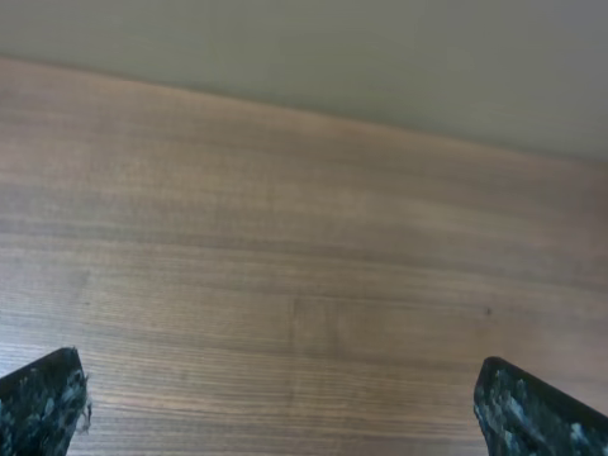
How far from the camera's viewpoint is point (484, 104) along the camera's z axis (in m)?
0.55

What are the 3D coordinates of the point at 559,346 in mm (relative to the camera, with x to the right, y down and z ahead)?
(227, 106, 373)

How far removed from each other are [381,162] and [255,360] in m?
0.29

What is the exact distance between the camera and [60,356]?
8.5 centimetres

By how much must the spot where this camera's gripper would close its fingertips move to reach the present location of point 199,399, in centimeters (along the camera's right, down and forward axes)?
(-6.5, 8.1, 17.7)

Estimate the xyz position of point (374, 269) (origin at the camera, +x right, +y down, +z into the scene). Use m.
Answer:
(0.064, 0.038, 0.383)

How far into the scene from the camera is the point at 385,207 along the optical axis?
443 mm

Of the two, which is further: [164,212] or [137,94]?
[137,94]

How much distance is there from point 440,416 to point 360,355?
2.77 inches

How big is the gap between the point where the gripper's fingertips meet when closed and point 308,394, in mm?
214

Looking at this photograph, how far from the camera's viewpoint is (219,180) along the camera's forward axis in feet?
1.36

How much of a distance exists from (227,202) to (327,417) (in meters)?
0.21

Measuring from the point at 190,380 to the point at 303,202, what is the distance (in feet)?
0.68

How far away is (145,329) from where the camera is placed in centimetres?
29.4

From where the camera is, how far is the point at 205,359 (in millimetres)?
291

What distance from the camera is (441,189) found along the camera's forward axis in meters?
0.49

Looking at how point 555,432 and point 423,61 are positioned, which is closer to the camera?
point 555,432

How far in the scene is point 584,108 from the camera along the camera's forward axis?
0.56m

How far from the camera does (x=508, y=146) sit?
23.54 inches

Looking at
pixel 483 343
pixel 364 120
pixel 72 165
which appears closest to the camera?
pixel 483 343

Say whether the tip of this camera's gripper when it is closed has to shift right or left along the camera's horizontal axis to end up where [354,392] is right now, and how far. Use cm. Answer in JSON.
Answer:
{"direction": "right", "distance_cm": 4.1}

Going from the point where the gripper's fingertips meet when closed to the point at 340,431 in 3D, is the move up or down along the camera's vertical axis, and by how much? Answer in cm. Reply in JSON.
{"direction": "down", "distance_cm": 10.5}

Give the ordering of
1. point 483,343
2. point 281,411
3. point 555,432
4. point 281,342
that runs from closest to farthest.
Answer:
1. point 555,432
2. point 281,411
3. point 281,342
4. point 483,343

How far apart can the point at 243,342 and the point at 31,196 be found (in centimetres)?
22.9

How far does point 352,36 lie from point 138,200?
30.5 cm

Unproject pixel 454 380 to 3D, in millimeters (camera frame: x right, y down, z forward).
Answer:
(117, 120, 325)

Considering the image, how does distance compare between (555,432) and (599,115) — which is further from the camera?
(599,115)
